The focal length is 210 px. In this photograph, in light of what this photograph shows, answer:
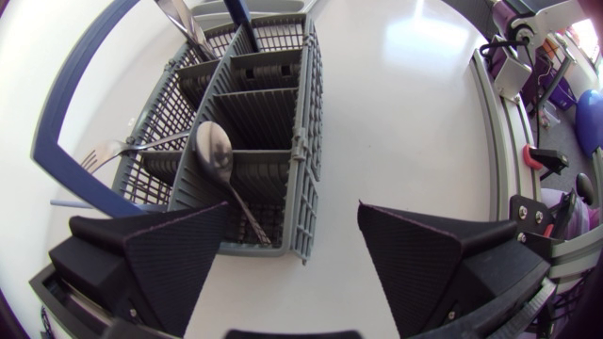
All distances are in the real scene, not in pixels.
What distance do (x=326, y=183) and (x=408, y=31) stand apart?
1.171ft

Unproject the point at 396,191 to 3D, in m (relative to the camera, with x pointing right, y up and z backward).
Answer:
(0.110, -0.041, -0.206)

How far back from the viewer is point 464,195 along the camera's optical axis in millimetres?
185

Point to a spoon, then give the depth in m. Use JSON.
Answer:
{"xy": [215, 154], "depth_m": 0.126}

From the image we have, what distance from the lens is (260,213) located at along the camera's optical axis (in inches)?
8.42

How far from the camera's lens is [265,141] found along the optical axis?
20.2cm

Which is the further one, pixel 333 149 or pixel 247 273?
pixel 333 149

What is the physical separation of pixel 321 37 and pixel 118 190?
384 mm

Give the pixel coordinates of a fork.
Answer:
[105, 154]

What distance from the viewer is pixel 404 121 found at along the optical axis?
0.244 m

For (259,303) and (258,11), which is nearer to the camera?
(259,303)

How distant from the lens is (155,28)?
0.542 metres

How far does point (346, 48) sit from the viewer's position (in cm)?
32.5

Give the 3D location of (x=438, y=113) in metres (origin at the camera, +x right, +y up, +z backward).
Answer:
(0.200, 0.055, -0.239)

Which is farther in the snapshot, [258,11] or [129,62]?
[129,62]

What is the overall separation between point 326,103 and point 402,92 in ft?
0.369

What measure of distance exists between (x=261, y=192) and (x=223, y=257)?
0.097 meters

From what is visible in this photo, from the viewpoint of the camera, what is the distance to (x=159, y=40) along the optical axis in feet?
1.706

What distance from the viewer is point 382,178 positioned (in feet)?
0.709
